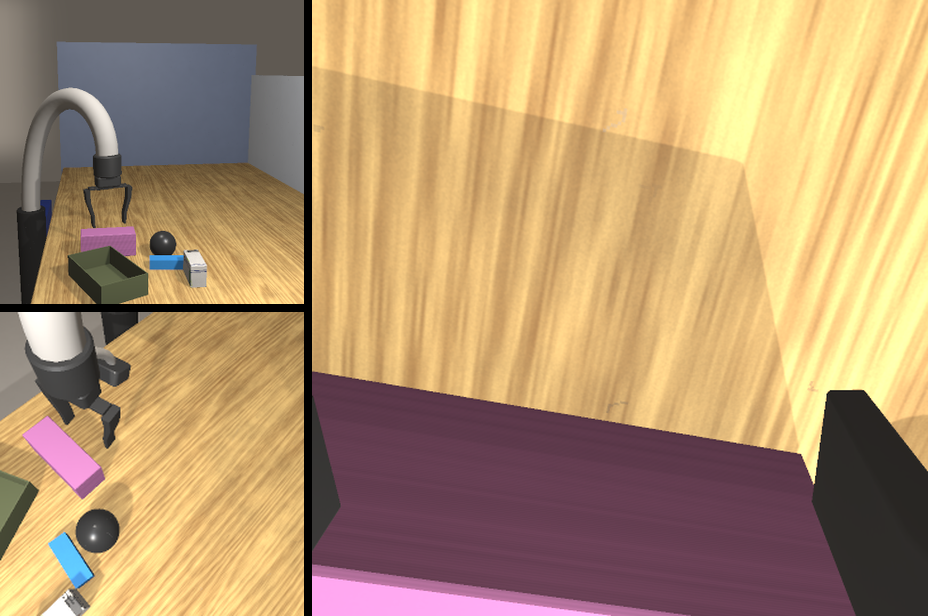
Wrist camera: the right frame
What is the projected distance from the fingertips to the block along the approach direction? (Unit: cm) -> 1.8 cm
what sideways move puts the gripper in line with the block? (Unit: cm) -> left by 0.9 cm
